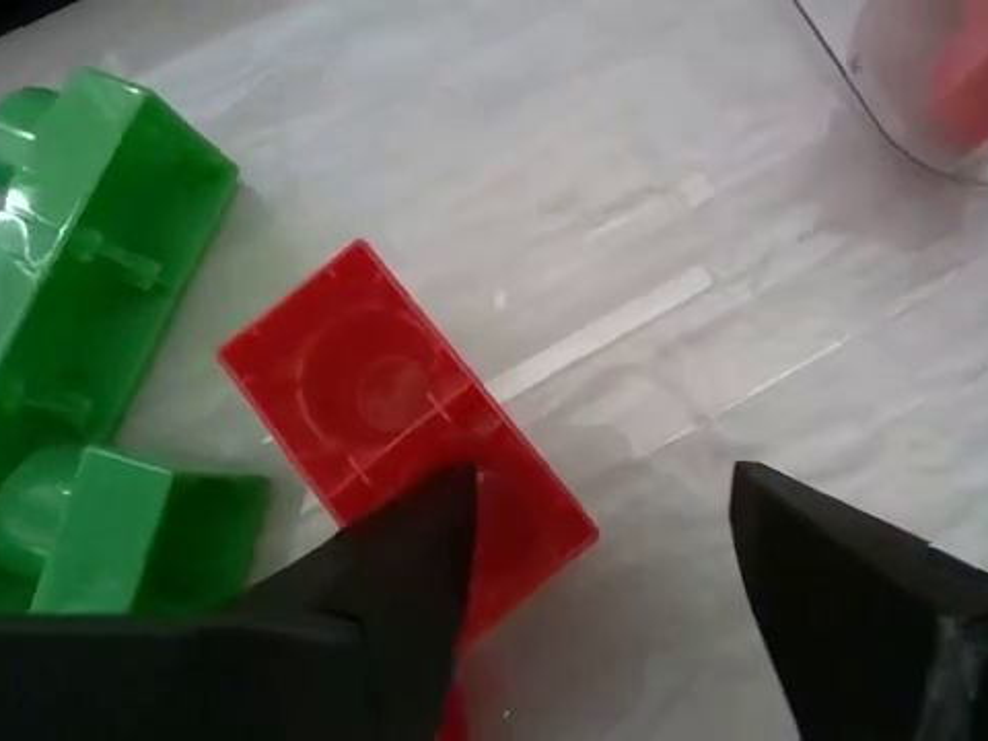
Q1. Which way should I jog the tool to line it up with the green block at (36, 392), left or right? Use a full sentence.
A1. From the hand's current position, the green block at (36, 392) is to the left.

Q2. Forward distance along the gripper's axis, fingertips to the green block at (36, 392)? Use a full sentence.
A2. Projected onto the approach axis, the distance from the fingertips to the green block at (36, 392) comes to 2.1 centimeters.

